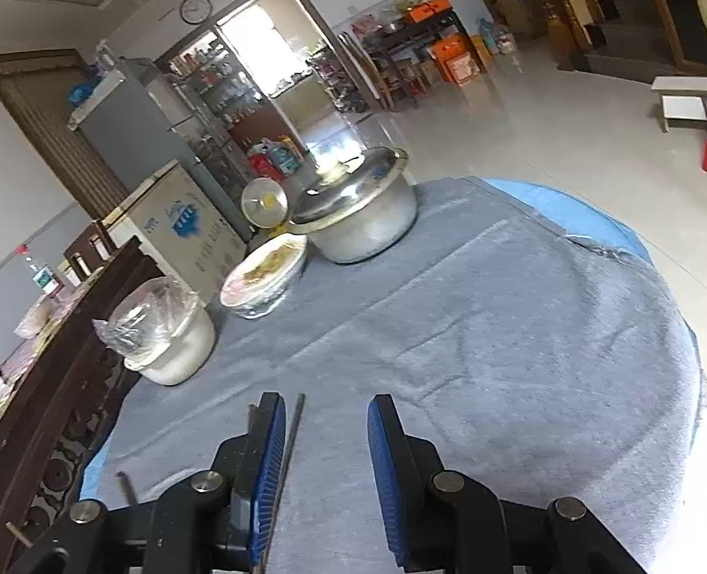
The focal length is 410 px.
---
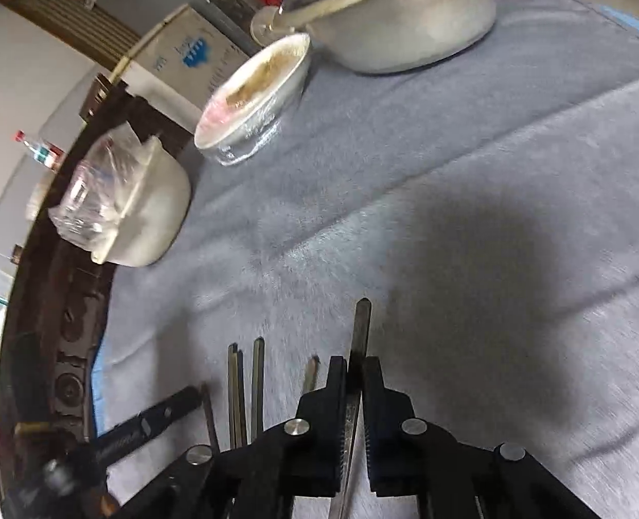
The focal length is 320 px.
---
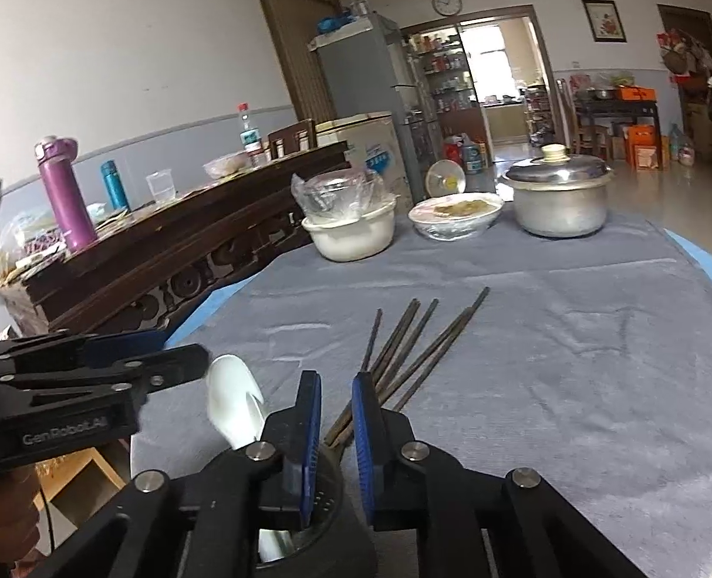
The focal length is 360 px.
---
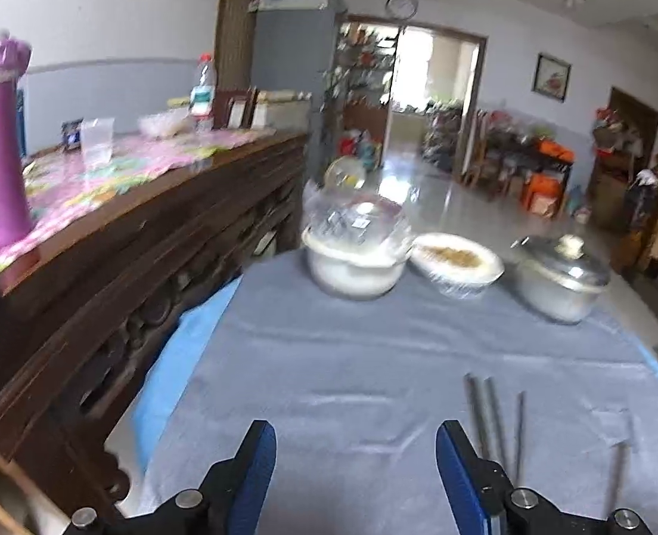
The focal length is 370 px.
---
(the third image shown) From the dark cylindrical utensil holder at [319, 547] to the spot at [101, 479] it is five feet.
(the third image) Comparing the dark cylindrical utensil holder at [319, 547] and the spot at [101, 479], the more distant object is the spot at [101, 479].
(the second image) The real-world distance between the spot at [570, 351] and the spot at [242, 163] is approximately one foot.
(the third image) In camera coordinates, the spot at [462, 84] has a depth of thirteen feet.
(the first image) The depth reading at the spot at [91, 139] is eight feet.
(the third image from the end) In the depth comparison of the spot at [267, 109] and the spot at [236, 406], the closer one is the spot at [236, 406].
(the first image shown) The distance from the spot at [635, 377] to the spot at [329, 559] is one foot.
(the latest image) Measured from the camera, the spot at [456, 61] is thirteen feet away.
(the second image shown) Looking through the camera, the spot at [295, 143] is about one foot away.
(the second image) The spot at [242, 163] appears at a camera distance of one foot.
